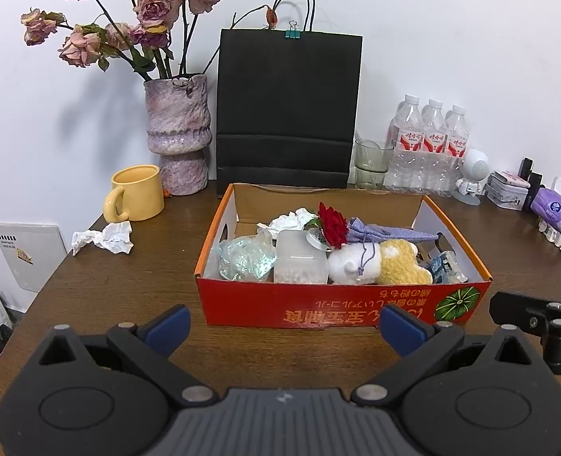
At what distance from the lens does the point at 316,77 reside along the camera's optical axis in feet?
1.525

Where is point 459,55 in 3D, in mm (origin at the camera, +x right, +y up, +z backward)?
(406, 397, -503)

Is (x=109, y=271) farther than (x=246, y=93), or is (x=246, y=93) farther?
(x=246, y=93)

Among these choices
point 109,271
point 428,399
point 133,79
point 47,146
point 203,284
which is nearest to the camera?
point 428,399

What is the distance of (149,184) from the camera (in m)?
0.476

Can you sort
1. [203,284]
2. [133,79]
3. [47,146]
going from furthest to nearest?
1. [47,146]
2. [133,79]
3. [203,284]

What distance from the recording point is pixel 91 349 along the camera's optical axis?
77 millimetres

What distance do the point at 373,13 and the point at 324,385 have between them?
650 mm

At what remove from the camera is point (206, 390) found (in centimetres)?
6.0

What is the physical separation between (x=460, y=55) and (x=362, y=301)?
0.615 metres

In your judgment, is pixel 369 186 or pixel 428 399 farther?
pixel 369 186

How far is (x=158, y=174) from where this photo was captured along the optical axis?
496 mm

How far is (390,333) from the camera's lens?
12.2 centimetres

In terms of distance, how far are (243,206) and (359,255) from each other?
213mm

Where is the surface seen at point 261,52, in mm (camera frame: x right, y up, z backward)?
(-34, 303, -451)

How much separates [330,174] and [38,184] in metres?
0.828

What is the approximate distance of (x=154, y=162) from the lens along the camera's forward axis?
649 mm

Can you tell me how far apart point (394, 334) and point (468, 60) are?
2.297 ft

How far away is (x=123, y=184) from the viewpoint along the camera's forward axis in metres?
0.449

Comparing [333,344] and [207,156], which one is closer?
[333,344]

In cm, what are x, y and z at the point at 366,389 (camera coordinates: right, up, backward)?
(2.0, -3.7, -6.0)

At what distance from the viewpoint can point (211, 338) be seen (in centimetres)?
29.2

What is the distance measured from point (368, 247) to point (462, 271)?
0.134 m
